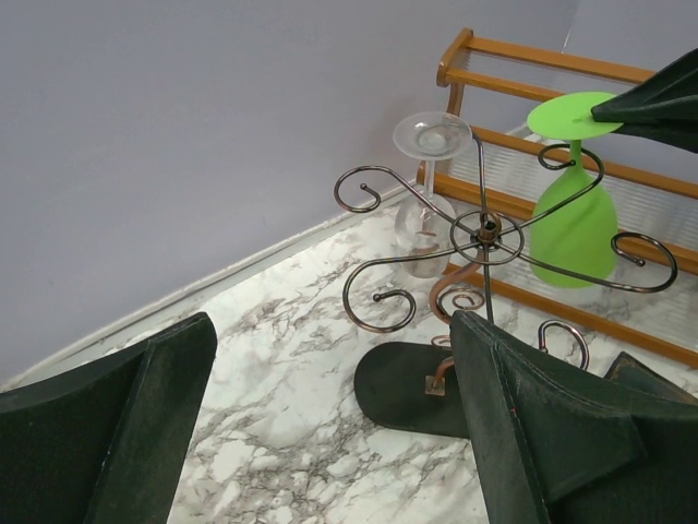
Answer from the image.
Q: Figure out the depth difference between the spot at pixel [79, 124] and the closer spot at pixel [520, 391]
Reply in plain English.
A: Just about 36.9 centimetres.
Q: Figure out the depth difference between the spot at pixel [366, 361] and the closer spot at pixel [541, 508]
Reply in plain English.
A: Just about 51.4 centimetres.
Q: Figure out the depth difference between the spot at pixel [109, 197] and the closer spot at pixel [168, 471]
Reply in plain English.
A: Just about 42.5 centimetres.
Q: Measure the spot at pixel [366, 361] to the spot at pixel [168, 471], straight line. Reply in plain English.
A: Best guess: 49.7 centimetres.
Q: I want to know how far the spot at pixel [472, 403] is from the camera. Reply in plain English.
A: That's 12.5 centimetres.
Q: Between the spot at pixel [109, 197] and the spot at pixel [472, 403], what's the distance? Reply in plain English.
A: 54.9 centimetres or so.
